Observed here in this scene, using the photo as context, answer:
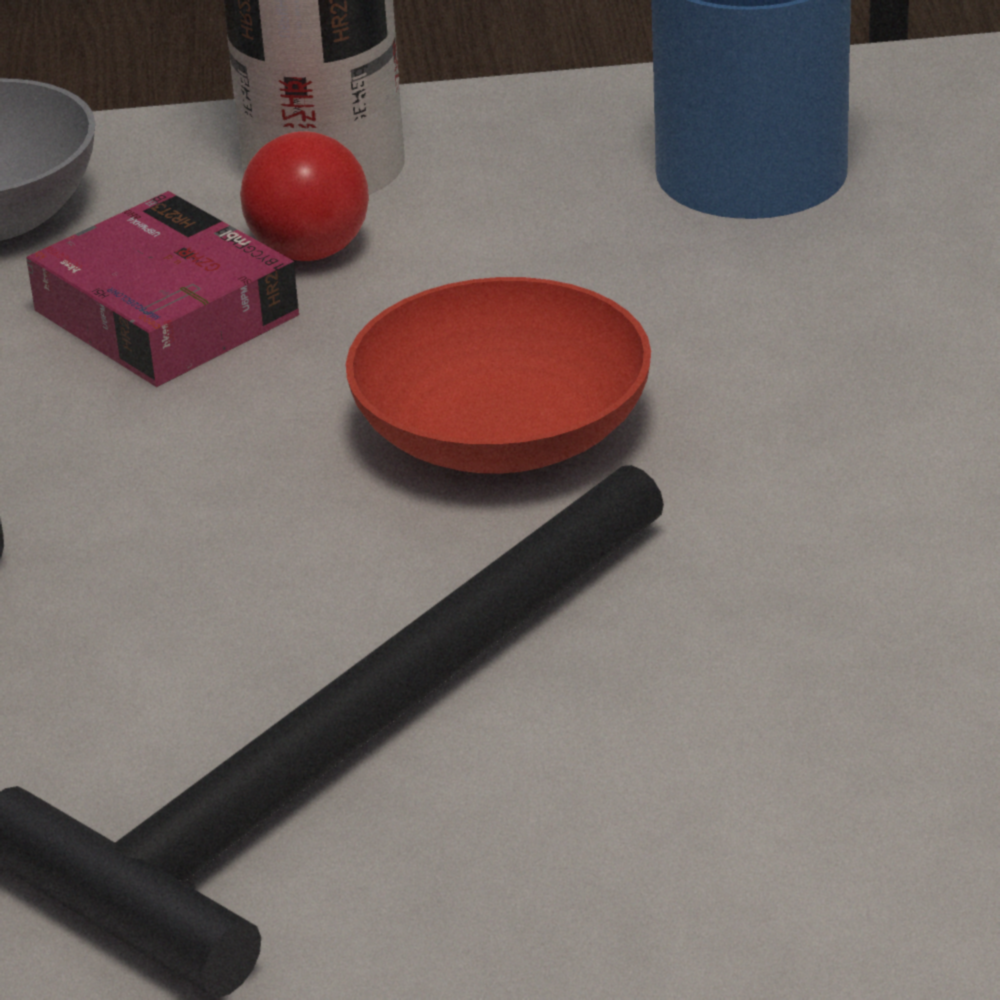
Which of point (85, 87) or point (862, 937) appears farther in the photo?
point (85, 87)

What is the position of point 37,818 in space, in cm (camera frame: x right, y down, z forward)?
(-15.5, 10.7, 103.9)

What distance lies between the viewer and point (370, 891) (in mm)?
1040

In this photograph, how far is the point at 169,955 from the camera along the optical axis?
997mm

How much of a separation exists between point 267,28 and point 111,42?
1.74 metres

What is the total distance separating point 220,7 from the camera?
3.11 meters

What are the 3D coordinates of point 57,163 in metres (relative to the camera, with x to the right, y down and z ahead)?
(-0.205, -0.156, 1.432)

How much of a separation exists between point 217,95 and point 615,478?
6.050 ft

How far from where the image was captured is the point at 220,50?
303.7 cm

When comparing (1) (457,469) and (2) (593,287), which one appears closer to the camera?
(1) (457,469)

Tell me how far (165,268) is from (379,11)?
16.0cm

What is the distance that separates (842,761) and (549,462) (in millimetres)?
195

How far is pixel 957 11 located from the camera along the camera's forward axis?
9.925ft

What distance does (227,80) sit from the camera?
117.52 inches

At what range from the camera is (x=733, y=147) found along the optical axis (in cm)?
136.6

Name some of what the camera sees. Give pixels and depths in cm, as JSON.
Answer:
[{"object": "hammer", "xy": [299, 754], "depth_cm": 106.7}, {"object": "ball", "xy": [304, 195], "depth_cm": 133.8}]

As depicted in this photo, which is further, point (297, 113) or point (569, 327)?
point (297, 113)

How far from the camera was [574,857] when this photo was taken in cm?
104.9
